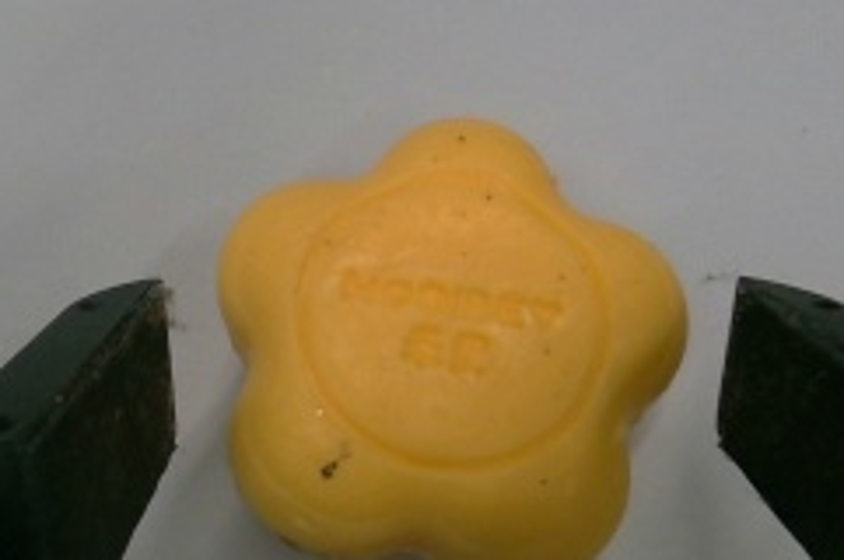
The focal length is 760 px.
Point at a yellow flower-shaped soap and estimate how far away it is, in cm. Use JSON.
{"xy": [457, 320], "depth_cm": 9.5}
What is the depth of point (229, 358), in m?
0.128
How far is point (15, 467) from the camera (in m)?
0.063
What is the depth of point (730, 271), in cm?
13.6
